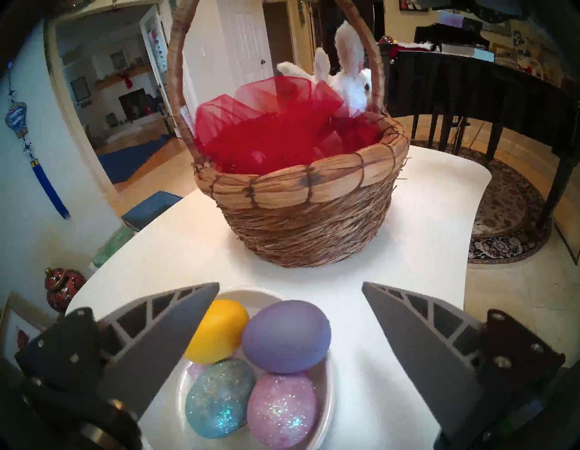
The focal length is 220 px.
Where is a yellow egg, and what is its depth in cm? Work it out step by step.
Location: (219, 330)
Opposite edges: (204, 364), (237, 301)
Apparent span = √((237 - 204)² + (364 - 301)²) = 71 px
Physical span ≈ 4.7 cm
Depth = focal length × physical span / apparent span = 220 × 4.7 / 71 = 14.6 cm
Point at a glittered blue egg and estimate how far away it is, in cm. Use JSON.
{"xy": [219, 397], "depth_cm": 11.8}
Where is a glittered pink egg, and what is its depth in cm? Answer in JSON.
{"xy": [280, 408], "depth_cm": 10.4}
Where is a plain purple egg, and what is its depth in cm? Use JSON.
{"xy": [287, 336], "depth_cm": 11.4}
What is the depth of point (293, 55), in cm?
397.7
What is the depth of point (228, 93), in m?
2.690
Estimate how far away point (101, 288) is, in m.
0.263
